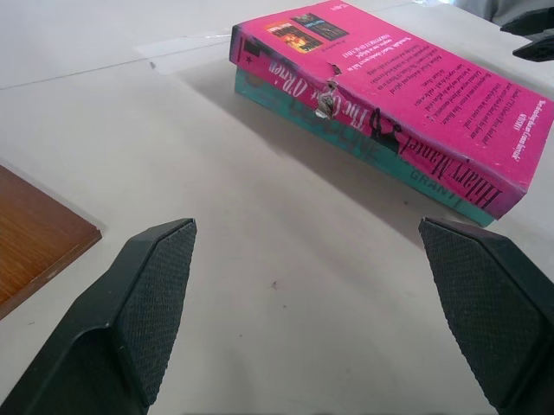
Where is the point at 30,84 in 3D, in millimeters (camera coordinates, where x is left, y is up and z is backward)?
(182, 92, -249)

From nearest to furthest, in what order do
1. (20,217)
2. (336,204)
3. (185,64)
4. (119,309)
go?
1. (119,309)
2. (20,217)
3. (336,204)
4. (185,64)

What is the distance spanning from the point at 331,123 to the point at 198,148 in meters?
0.10

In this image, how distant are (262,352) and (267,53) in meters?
0.20

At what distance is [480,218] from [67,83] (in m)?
0.33

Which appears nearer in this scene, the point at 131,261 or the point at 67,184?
the point at 131,261

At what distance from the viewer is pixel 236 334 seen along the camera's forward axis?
15.8cm

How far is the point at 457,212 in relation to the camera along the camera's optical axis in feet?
0.84

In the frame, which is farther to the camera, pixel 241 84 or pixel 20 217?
pixel 241 84

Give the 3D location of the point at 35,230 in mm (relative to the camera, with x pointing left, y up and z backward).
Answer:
(121, -11, -168)

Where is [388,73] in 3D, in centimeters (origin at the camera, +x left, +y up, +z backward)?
(-8.4, 10.3, -25.7)

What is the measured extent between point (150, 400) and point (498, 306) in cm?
7.3

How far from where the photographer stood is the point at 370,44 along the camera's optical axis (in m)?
0.28

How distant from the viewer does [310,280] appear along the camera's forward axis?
187 millimetres

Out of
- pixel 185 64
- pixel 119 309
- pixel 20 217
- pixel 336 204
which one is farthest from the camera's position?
pixel 185 64

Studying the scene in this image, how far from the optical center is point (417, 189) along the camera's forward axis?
0.26 m

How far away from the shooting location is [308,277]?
0.619 feet

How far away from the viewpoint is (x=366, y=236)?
222 mm

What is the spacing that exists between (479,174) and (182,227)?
18.2 cm

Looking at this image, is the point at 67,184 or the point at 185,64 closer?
the point at 67,184

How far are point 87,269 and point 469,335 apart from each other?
0.17 metres

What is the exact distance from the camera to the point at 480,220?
0.817 ft

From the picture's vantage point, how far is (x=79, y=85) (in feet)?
0.86
